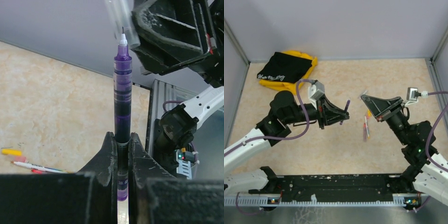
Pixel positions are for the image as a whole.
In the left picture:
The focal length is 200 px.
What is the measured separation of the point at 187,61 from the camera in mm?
183

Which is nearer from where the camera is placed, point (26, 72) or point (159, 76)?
point (26, 72)

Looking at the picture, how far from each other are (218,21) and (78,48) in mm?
592

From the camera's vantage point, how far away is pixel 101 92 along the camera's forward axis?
0.68 m

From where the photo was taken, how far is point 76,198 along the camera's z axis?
0.106 feet

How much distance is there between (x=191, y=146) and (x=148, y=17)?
1.771ft

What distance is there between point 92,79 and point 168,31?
1.856ft

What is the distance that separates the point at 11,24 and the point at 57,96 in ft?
1.20

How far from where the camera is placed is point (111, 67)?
0.79 meters

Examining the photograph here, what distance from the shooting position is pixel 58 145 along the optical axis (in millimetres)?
513

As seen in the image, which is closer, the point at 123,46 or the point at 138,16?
the point at 123,46

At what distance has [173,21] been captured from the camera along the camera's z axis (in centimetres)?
15.8

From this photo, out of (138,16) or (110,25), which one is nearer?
(138,16)

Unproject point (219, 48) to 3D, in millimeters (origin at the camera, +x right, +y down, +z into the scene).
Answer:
(138, -82, 251)

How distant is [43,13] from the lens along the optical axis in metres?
0.70

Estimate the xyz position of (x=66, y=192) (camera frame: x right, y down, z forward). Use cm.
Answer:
(-0.7, 1.3, 3.3)

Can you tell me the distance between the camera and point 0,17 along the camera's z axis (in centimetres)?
73.9
